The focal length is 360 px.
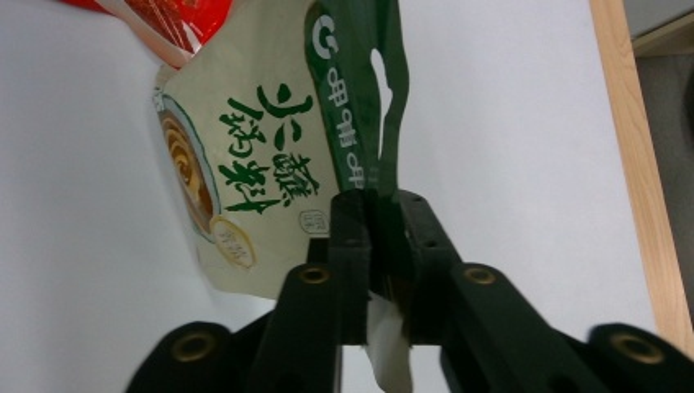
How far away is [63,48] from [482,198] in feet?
0.96

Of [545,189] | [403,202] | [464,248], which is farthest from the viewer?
[545,189]

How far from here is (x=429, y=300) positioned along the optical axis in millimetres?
74

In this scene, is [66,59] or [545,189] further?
[545,189]

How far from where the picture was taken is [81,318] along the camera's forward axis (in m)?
0.19

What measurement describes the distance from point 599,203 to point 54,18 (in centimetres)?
43.4

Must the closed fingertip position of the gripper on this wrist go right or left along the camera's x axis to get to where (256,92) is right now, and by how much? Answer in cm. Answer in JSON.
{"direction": "left", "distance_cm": 4.2}

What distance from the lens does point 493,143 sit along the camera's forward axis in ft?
0.97

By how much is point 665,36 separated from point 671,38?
51mm

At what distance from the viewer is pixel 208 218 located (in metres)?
0.17

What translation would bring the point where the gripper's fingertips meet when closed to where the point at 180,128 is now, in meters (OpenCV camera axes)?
(-0.085, -0.038, 0.051)

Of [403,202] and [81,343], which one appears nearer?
[403,202]

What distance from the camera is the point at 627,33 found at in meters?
0.40

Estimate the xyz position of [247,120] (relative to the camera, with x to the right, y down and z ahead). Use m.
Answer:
(-0.039, -0.030, 0.142)

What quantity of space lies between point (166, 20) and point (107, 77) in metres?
0.05

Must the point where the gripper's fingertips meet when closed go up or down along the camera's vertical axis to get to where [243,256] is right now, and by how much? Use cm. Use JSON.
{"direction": "down", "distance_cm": 2.3}

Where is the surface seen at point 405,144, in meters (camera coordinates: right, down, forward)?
(0.044, -0.038, 0.266)

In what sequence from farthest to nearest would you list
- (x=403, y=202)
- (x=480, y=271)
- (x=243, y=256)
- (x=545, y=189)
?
(x=545, y=189) → (x=243, y=256) → (x=403, y=202) → (x=480, y=271)

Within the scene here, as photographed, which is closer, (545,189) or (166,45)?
(166,45)

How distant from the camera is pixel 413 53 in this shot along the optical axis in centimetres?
27.7

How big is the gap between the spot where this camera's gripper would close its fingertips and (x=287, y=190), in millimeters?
40

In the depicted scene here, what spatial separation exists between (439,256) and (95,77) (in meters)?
0.22

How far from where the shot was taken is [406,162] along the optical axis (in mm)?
265

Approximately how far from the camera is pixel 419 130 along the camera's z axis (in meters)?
0.27

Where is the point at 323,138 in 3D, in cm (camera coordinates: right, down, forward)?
(-0.7, -1.6, 10.2)

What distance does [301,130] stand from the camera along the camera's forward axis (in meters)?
0.11

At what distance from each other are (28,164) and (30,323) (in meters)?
0.08
